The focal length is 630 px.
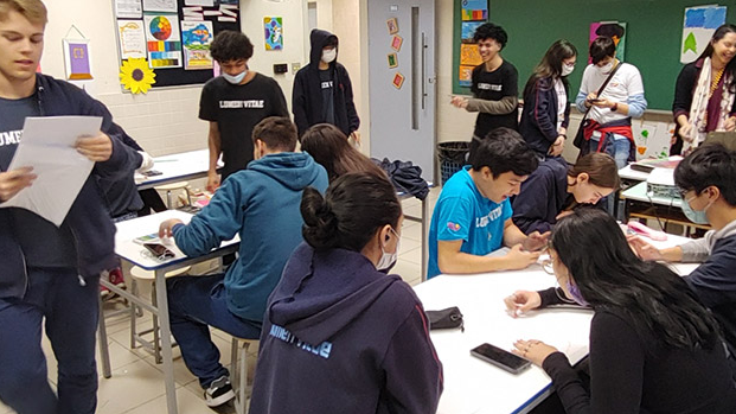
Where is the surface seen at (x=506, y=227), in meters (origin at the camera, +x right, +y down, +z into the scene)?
(0.62, 0.09, 2.74)

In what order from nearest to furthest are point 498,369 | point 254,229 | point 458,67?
point 498,369, point 254,229, point 458,67

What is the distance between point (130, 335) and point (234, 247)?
1219mm

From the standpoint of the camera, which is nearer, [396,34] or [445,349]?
[445,349]

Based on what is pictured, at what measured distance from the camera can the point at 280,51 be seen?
6.17 m

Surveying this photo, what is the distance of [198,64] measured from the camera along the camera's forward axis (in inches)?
221

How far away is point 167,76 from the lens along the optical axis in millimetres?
5431

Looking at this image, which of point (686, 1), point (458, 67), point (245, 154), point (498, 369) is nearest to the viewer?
point (498, 369)

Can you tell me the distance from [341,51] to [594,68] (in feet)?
14.3

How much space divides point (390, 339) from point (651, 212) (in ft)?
9.20

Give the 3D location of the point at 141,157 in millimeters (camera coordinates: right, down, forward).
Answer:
(-811, -182, 2313)

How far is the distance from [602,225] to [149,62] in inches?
183

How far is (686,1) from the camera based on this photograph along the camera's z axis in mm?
4794

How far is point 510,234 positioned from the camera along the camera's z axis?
272 cm

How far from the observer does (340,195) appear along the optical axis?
4.75 feet

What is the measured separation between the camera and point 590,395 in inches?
59.2

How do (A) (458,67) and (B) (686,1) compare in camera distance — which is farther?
(A) (458,67)

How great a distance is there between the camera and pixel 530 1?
18.9 ft

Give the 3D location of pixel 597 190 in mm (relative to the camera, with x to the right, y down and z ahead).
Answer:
(1022, -75, 2710)

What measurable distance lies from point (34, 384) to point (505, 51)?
17.1 feet

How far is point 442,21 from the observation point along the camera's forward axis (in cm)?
652

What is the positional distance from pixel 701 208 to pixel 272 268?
5.10 feet

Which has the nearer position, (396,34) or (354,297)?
(354,297)
